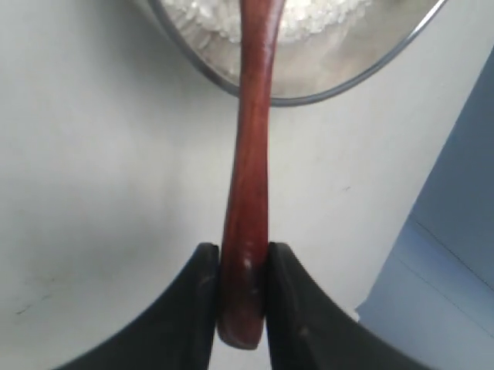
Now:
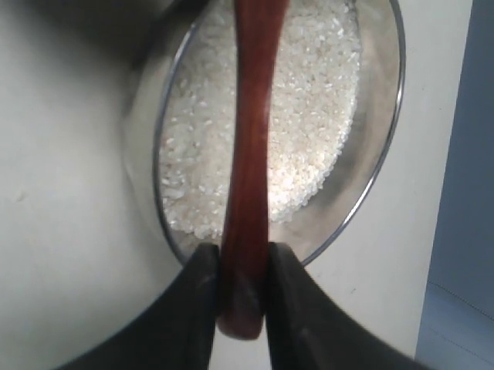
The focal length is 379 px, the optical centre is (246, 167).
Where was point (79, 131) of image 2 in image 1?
out of view
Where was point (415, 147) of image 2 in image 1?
[471, 36]
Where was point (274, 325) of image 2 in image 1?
on the gripper
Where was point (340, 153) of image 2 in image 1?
out of view
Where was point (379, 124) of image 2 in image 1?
out of view
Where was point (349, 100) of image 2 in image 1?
out of view
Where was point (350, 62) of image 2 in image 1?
out of view
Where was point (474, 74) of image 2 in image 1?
out of view
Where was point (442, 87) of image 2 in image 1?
out of view
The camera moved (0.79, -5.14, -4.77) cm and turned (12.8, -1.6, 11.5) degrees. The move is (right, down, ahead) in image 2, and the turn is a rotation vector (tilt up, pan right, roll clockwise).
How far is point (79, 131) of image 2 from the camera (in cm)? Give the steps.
Match in image 1: out of view, so can't triangulate
Depth ≈ 15.7 cm
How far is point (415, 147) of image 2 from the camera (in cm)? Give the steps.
Match in image 1: (471, 36)
Lens distortion: small
Without the rotation = (471, 36) rotated by (-12.8, 1.6, -11.5) degrees = (450, 83)
Parallax in y = 83 − 147 = -64 px
Pixels from centre = 83 − 167 = -84 px
Depth = (focal length × move down − pixels from centre × move ahead) ÷ parallax = (379 × (-5.14) − (-84) × (-4.77)) ÷ (-64) = (-1948.06 − 400.68) ÷ (-64) = -2348.74 ÷ (-64) = 36.7 cm
